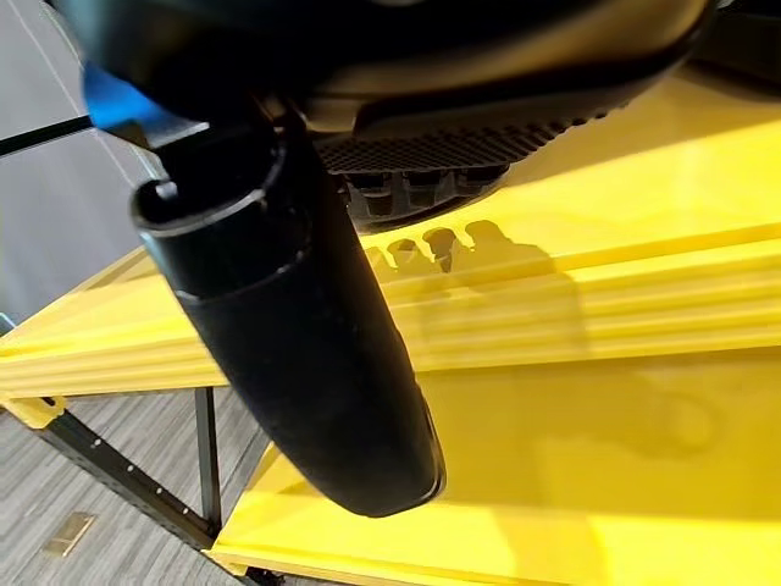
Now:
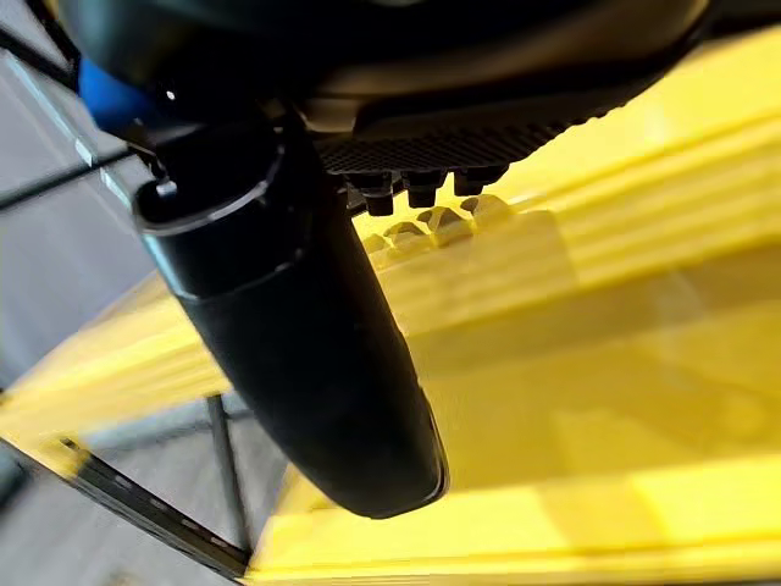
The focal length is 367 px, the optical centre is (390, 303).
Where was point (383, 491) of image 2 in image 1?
on the gripper
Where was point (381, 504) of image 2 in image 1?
on the gripper
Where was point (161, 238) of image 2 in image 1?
on the gripper
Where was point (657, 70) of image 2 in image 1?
on the gripper
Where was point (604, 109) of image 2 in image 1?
on the gripper
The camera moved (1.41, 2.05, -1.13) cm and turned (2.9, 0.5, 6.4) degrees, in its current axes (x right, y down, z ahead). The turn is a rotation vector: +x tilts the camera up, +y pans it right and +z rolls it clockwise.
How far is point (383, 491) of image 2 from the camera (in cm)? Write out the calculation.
Same point in image 1: it moves with the camera, so can't triangulate
Depth ≈ 8.3 cm
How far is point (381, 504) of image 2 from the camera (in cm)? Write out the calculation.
Same point in image 1: it moves with the camera, so can't triangulate
Depth ≈ 8.6 cm
